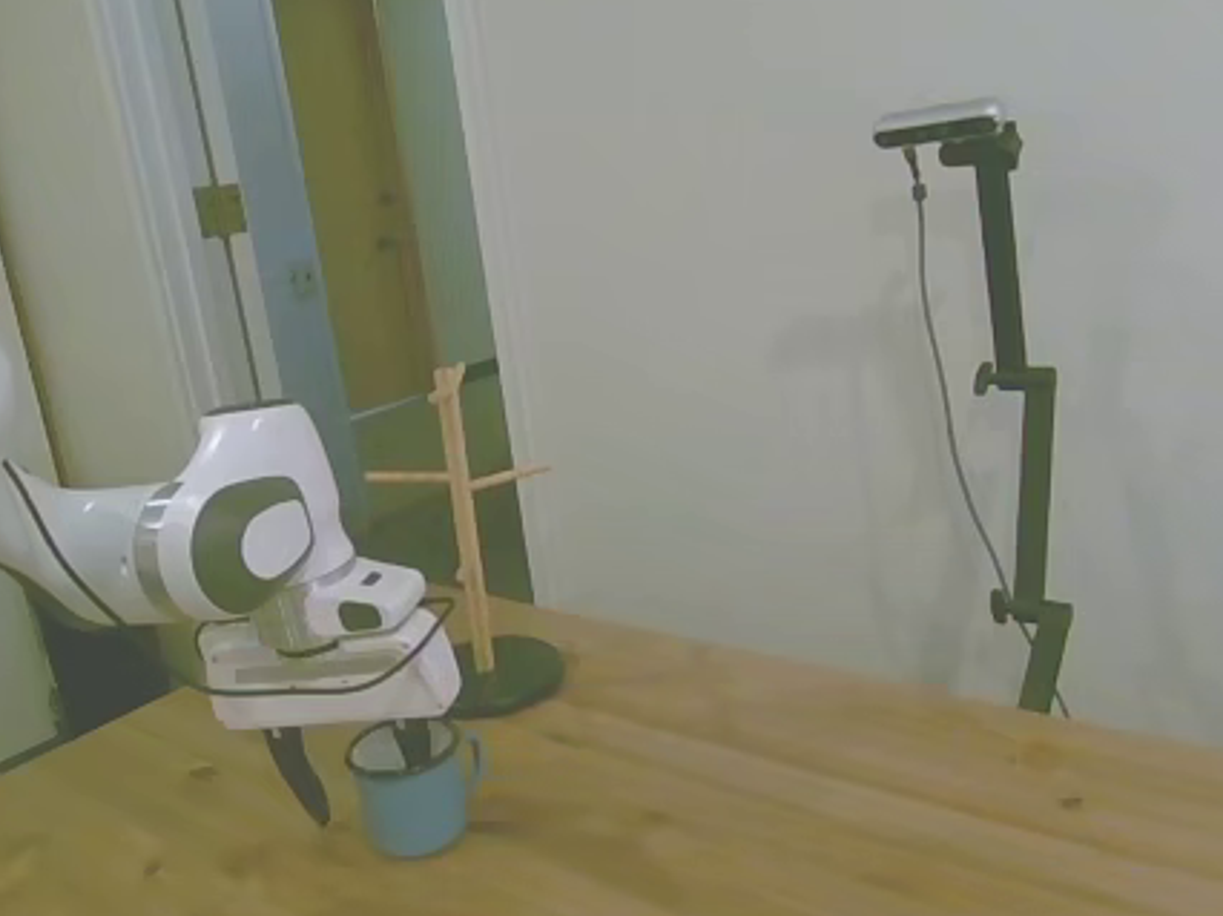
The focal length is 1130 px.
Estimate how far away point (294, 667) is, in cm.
85.9
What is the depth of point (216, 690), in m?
0.88
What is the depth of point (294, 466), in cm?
79.2
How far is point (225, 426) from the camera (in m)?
0.78
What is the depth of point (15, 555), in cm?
71.0
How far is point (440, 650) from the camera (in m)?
0.84
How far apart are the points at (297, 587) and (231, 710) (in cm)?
14.6
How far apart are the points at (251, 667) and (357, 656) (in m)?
0.09
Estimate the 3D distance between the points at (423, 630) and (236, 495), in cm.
18.0
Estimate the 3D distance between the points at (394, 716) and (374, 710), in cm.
1.6
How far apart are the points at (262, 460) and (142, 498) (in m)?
0.08
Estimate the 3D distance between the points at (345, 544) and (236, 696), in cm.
15.7
